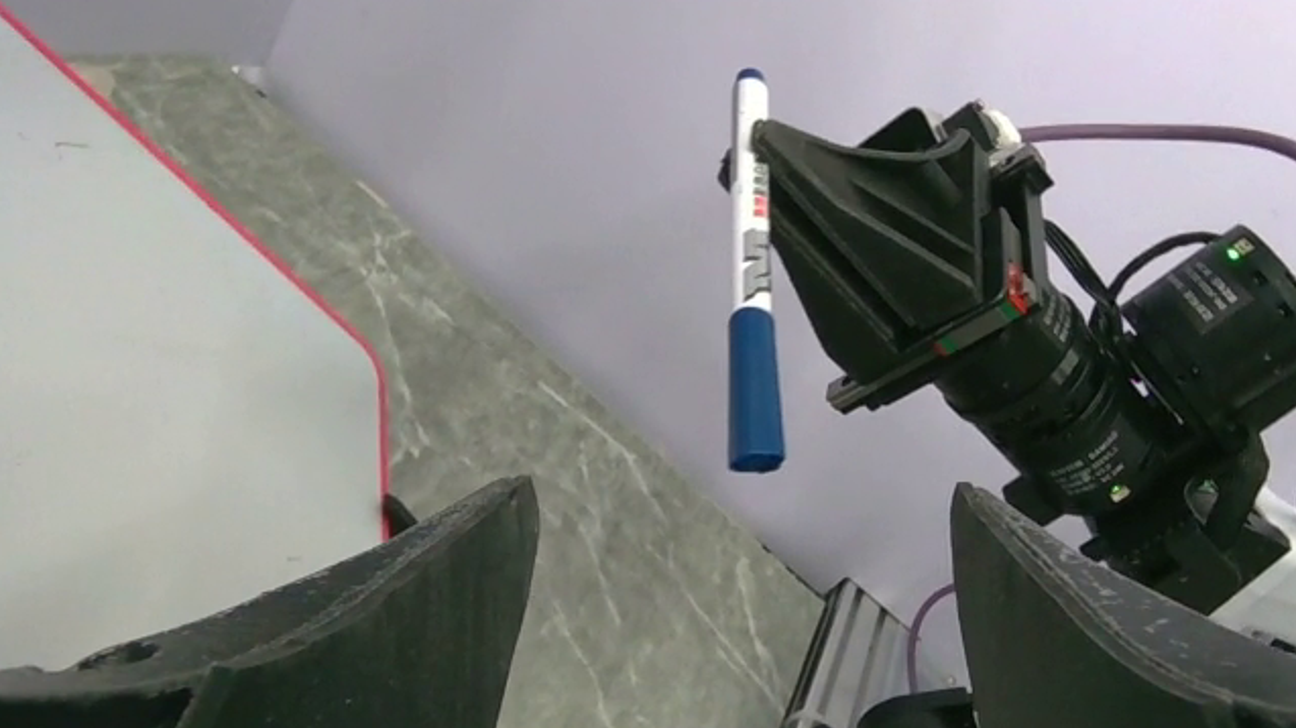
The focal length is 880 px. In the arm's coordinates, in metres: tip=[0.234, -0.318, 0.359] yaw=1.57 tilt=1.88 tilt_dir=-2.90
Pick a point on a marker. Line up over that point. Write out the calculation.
Marker: at (757, 428)
Going straight down, the gripper lands: below the image
Gap right in the image ≈ 0.007 m
Gap up in the image ≈ 0.039 m
Image right, in the arm's axes = (cos(yaw), sin(yaw)) = (cos(1.57), sin(1.57)) = (0.001, 1.000)
Image up, in the arm's axes = (-sin(yaw), cos(yaw)) = (-1.000, 0.001)
Move = gap right × image right + gap up × image up = 0.007 × (0.001, 1.000) + 0.039 × (-1.000, 0.001) = (-0.039, 0.007) m
Goal = tip + move = (0.234, -0.318) + (-0.039, 0.007) = (0.195, -0.311) m
Distance to move = √((-0.039)² + 0.007²) = 0.040 m
Lined up to begin with (within 0.02 m)? 0.040 ≥ 0.02, so no
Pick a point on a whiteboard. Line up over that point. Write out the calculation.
Whiteboard: at (153, 391)
Going straight down, the gripper lands: below the image
Gap right in the image ≈ -0.148 m
Gap up in the image ≈ 0.192 m
Image right, in the arm's axes = (cos(yaw), sin(yaw)) = (cos(1.57), sin(1.57)) = (0.001, 1.000)
Image up, in the arm's axes = (-sin(yaw), cos(yaw)) = (-1.000, 0.001)
Move = gap right × image right + gap up × image up = -0.148 × (0.001, 1.000) + 0.192 × (-1.000, 0.001) = (-0.192, -0.148) m
Goal = tip + move = (0.234, -0.318) + (-0.192, -0.148) = (0.042, -0.466) m
Distance to move = √((-0.192)² + (-0.148)²) = 0.242 m
Lined up to begin with (within 0.02 m)? 0.242 ≥ 0.02, so no
